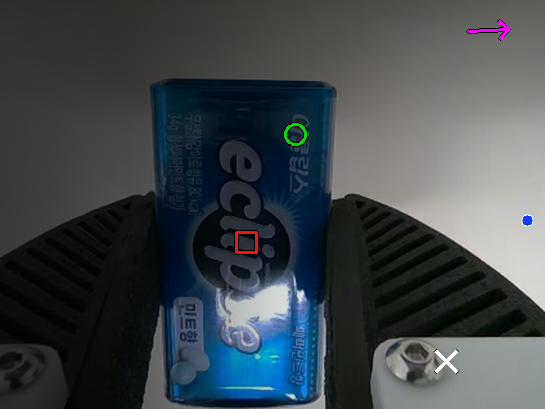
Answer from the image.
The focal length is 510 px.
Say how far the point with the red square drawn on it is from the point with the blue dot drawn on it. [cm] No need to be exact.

13 cm

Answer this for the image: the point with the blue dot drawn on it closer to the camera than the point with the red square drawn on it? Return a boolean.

false

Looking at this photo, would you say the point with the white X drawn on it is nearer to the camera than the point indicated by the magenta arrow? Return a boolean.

true

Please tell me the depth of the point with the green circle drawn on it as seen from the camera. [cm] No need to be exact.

10 cm

